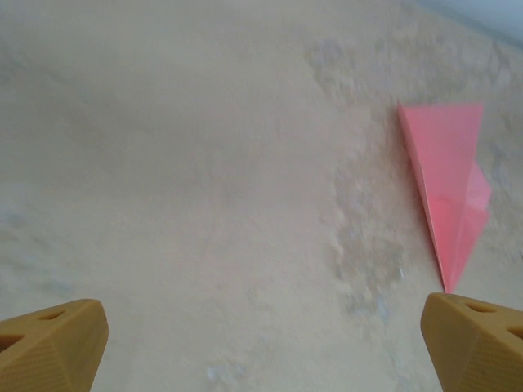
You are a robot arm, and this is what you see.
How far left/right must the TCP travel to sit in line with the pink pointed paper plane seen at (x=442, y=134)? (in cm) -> right by 20.1cm
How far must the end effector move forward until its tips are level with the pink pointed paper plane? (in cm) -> ~27.6cm
